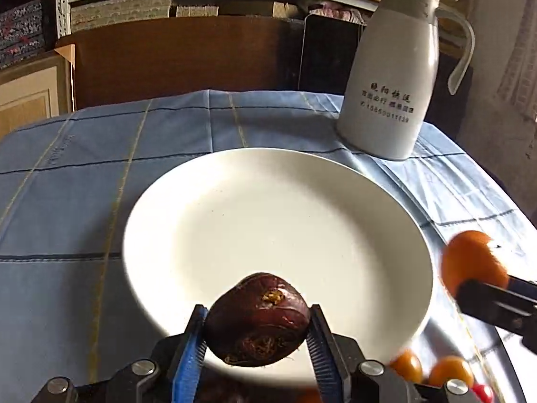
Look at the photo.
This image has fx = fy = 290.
Would the white jug need a longer hook than the dark wrinkled fruit at pixel (256, 323) to pull it in to the camera?
yes
Moving the white jug only sideways to close the gap with the dark wrinkled fruit at pixel (256, 323), does it go right or left?
left
If the white jug were turned to face the dark wrinkled fruit at pixel (256, 323), would it be facing to the left or right in the photo?
left
If a torch held at the camera lights two identical objects, which ends up lit more weakly, the white jug or the dark wrinkled fruit at pixel (256, 323)?
the white jug
